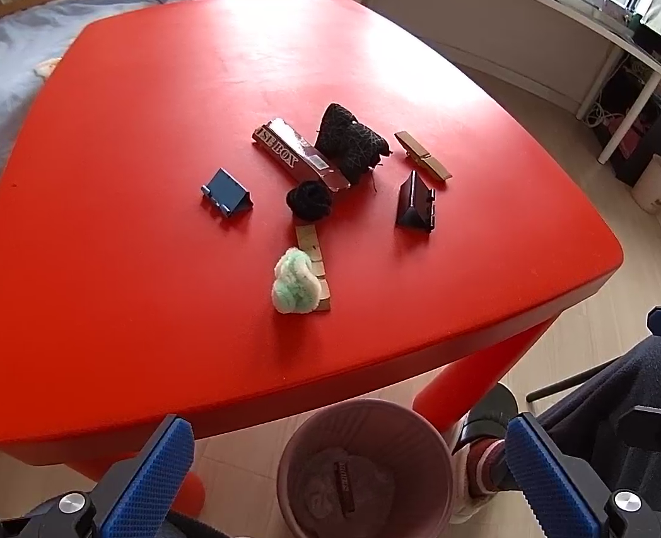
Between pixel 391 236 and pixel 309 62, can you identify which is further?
pixel 309 62

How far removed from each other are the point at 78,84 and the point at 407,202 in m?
0.39

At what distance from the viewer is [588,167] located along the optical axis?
1.42m

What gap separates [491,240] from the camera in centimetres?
25.9

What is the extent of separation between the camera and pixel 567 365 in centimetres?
77.4

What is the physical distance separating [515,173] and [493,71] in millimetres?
1913

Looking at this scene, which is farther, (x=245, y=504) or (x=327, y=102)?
(x=245, y=504)

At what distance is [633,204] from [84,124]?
1.90 meters

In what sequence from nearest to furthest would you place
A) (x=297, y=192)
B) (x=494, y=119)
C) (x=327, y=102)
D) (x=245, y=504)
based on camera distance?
1. (x=297, y=192)
2. (x=327, y=102)
3. (x=494, y=119)
4. (x=245, y=504)

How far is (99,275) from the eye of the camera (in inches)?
7.77

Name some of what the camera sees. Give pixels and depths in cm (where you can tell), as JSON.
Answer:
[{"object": "black stand", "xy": [416, 199], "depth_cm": 24.8}, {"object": "pink bin", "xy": [434, 461], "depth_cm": 43.5}, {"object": "wooden clip", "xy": [315, 259]}, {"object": "green-and-white scrunchie", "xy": [293, 283], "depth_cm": 18.6}, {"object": "black scrunchie", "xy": [309, 199], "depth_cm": 22.4}, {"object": "blue stand", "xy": [227, 193], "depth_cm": 23.6}]

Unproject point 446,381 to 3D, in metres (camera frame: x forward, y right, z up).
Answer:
(0.552, 0.175, -0.167)

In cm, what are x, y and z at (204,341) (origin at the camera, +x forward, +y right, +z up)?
(18.3, -6.3, -3.5)

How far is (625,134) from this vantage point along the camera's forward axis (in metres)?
1.36

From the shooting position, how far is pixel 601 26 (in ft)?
3.25

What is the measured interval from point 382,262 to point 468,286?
5.6 cm

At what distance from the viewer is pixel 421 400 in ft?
2.05

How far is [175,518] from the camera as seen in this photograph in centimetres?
16.5
